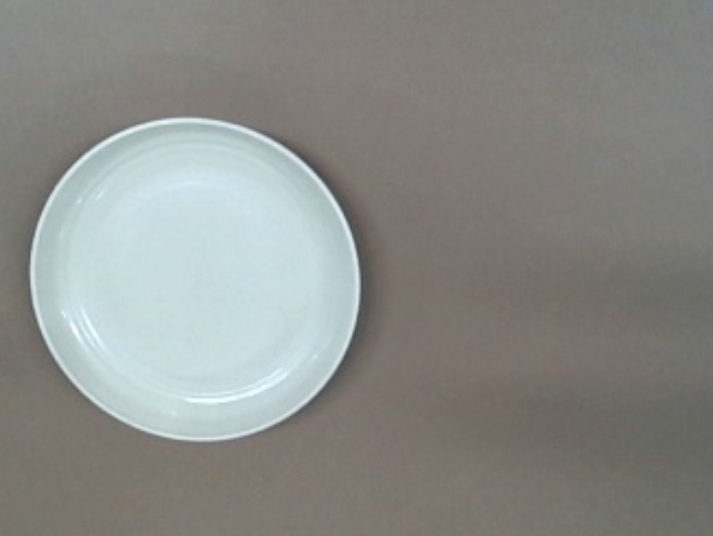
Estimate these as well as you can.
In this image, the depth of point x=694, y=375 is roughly 536 millimetres.
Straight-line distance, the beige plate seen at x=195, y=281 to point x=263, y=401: 87 millimetres.
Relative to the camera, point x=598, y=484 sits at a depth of 554 millimetres.
